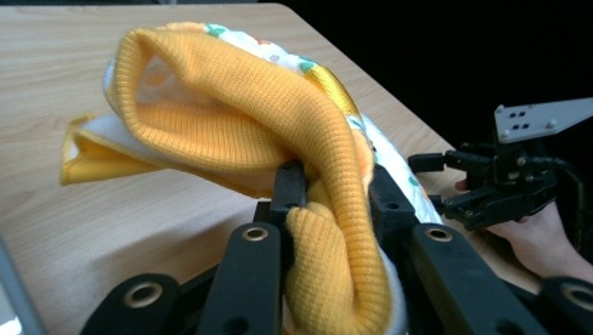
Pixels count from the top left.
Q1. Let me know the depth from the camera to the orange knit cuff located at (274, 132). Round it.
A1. approx. 0.10 m

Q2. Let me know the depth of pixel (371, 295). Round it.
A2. approx. 0.07 m

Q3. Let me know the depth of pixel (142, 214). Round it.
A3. approx. 0.23 m

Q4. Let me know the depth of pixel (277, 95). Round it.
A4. approx. 0.10 m

